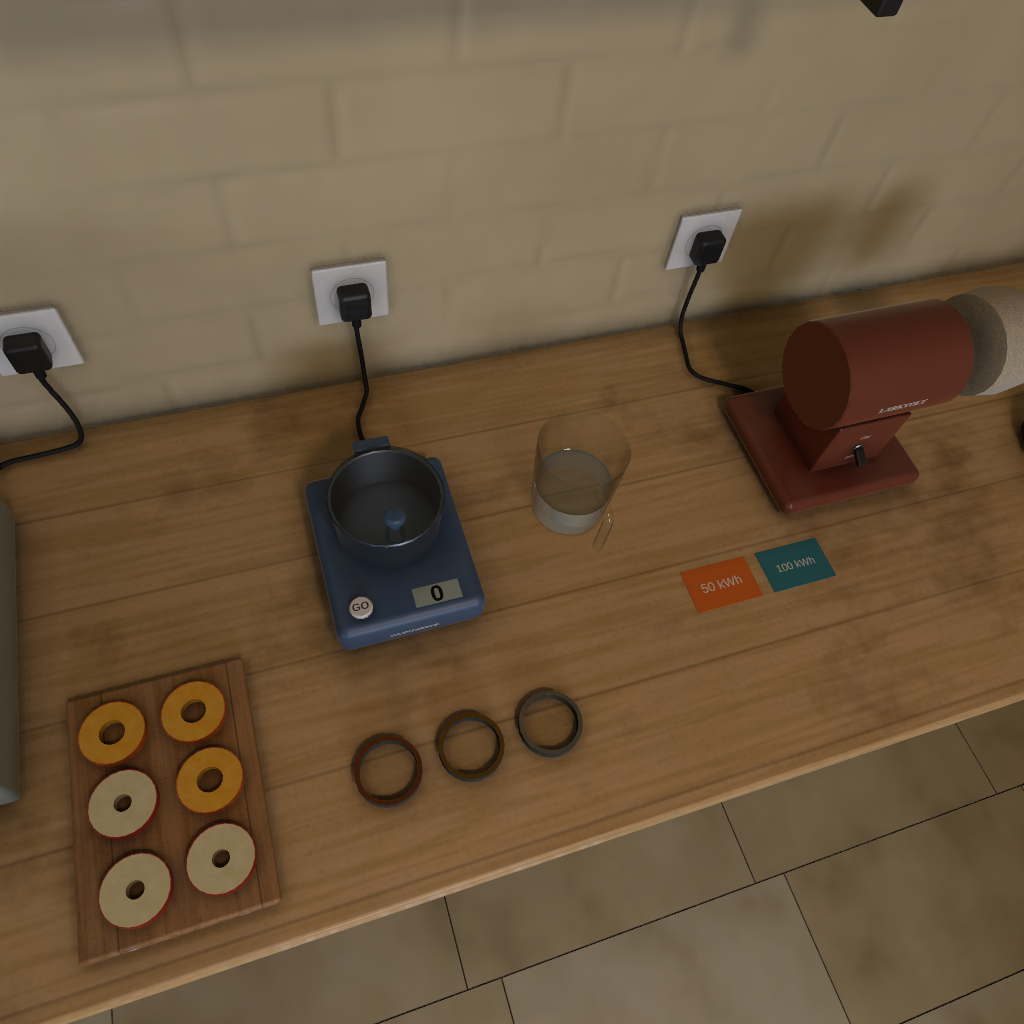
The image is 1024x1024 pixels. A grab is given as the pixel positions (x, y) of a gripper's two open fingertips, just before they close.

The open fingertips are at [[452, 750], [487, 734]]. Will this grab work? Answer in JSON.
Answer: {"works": false, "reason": "misses"}

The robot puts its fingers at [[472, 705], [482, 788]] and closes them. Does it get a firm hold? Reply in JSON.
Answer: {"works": true}

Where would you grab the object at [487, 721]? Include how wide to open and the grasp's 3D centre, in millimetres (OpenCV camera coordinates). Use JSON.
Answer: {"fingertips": [[428, 738], [513, 755]], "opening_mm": 88, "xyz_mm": [-42, 238, 811]}

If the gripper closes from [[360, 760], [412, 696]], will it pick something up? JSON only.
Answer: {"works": false, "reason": "finger_hits_object"}

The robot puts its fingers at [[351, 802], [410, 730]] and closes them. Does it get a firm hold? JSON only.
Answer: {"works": true}

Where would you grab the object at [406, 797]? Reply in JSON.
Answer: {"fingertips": [[358, 803], [415, 738]]}

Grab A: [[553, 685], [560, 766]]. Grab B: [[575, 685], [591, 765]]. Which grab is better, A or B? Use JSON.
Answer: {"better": "A", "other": "slips"}

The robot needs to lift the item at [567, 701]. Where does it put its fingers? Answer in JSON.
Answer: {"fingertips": [[510, 704], [588, 745]]}

